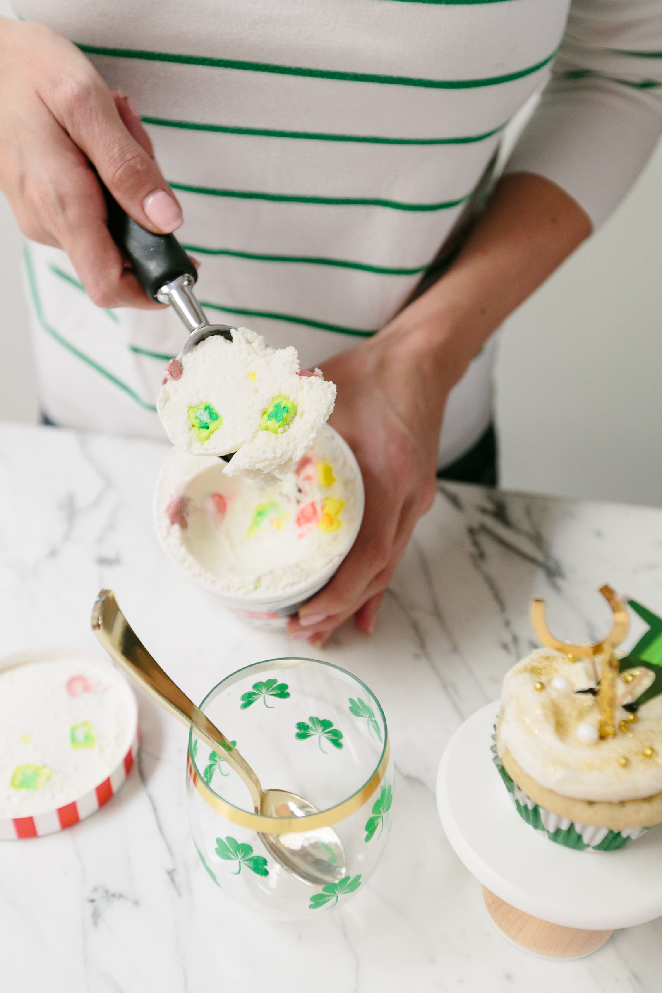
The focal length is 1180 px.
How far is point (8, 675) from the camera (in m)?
0.593
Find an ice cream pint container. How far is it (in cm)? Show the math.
Location: (261, 526)
Opposite edges: (160, 538), (362, 514)
Apparent size = sqrt((362 - 160)^2 + (538 - 514)^2) = 203 px
Physical size: about 10.3 cm
Depth = focal length * physical size / apparent size = 1180 * 10.3 / 203 = 59.9 cm
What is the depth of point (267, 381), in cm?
53.5
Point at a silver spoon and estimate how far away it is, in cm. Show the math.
Location: (267, 802)
Opposite edges: (94, 602), (336, 882)
Apparent size = sqrt((336 - 94)^2 + (882 - 602)^2) = 370 px
Physical size: about 15.6 cm
Depth = focal length * physical size / apparent size = 1180 * 15.6 / 370 = 49.8 cm
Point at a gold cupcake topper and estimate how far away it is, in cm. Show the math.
Location: (593, 653)
Opposite edges: (543, 600), (615, 733)
Apparent size = sqrt((615 - 543)^2 + (733 - 600)^2) = 151 px
Physical size: about 5.9 cm
Depth = focal length * physical size / apparent size = 1180 * 5.9 / 151 = 46.1 cm
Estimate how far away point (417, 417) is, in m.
0.638
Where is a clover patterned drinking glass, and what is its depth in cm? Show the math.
Location: (304, 762)
Opposite edges: (278, 919), (306, 658)
Apparent size = sqrt((306 - 278)^2 + (919 - 658)^2) = 262 px
Physical size: about 11.6 cm
Depth = focal length * physical size / apparent size = 1180 * 11.6 / 262 = 52.2 cm
